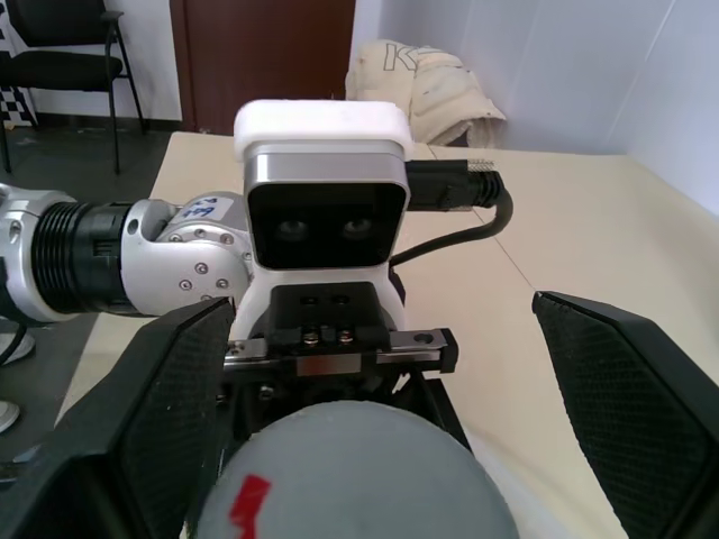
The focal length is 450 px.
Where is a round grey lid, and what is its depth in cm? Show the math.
Position in the image: (345, 468)
Edge pixels: (226, 469), (482, 469)
Span in the image = 482 - 226 = 256 px
True span: about 4.3 cm
Distance = focal length * true span / span in the image = 450 * 4.3 / 256 = 7.6 cm
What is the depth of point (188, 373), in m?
0.076
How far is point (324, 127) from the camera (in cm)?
10.9
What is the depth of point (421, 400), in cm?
13.4
